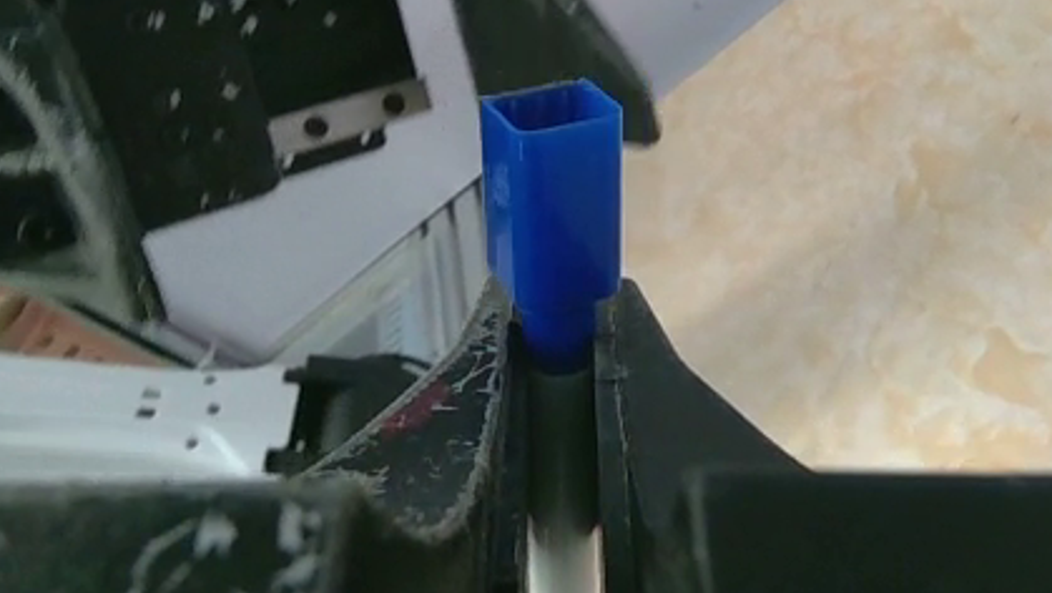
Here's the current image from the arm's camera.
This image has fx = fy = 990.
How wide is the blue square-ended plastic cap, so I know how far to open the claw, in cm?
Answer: approximately 1.5 cm
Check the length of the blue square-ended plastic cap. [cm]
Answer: approximately 3.4 cm
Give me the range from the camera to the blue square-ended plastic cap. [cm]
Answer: approximately 10.1 cm
